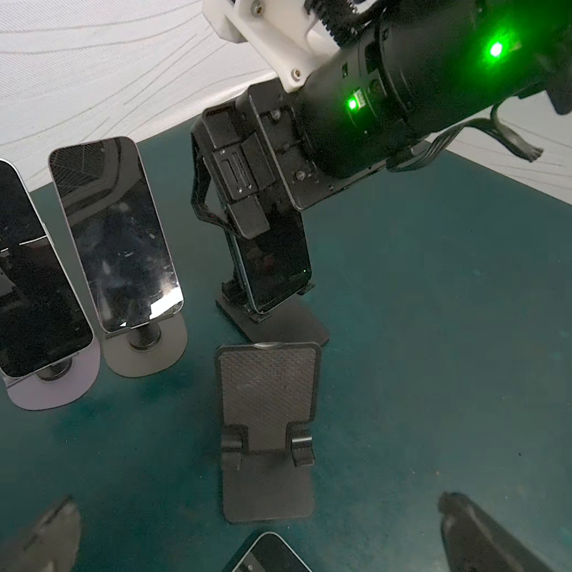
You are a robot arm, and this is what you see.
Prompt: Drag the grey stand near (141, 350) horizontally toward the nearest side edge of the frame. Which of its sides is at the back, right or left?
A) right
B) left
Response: A) right

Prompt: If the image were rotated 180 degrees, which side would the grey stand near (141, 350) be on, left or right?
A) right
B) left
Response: A) right

